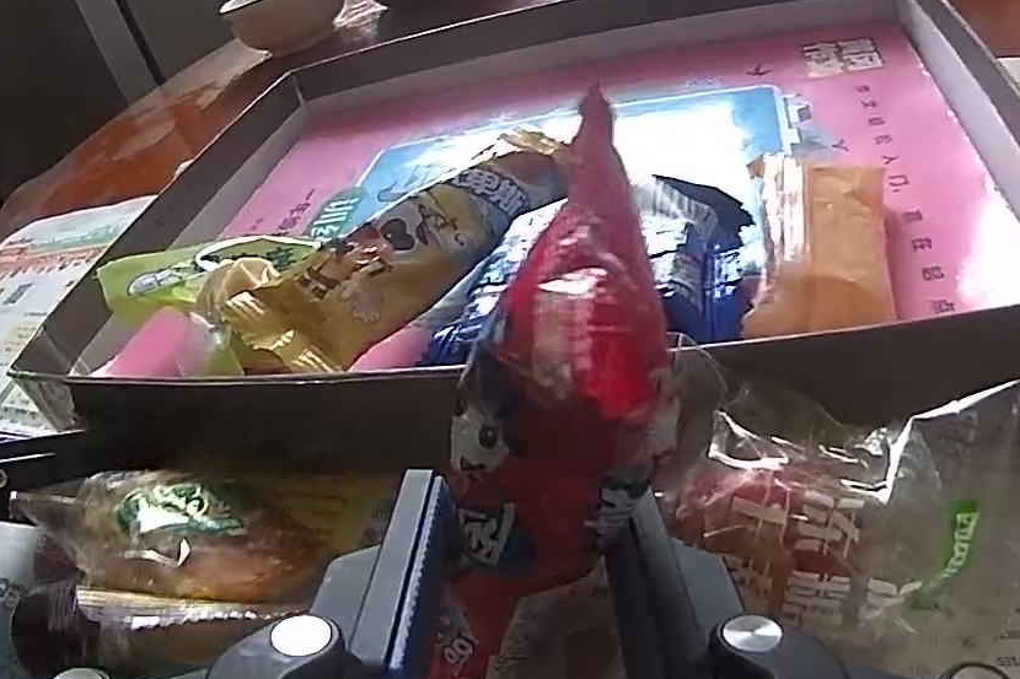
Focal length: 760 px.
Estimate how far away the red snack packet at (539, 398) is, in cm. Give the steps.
True size ≈ 2.8 cm
Edges: (466, 366), (664, 452)
Size in the image = √((664 - 466)² + (452 - 366)²) = 216 px
Distance = focal length · true size / size in the image = 760 · 2.8 / 216 = 9.9 cm
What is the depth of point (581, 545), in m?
0.103
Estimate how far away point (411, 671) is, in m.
0.079
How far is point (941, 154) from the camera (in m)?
0.198
